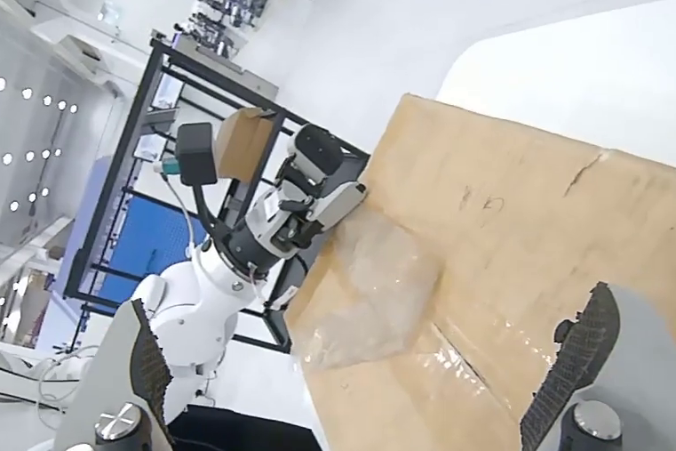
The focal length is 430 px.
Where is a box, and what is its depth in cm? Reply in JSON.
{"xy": [242, 138], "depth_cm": 122.2}
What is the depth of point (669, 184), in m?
0.157
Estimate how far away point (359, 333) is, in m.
0.316
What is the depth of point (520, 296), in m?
0.206
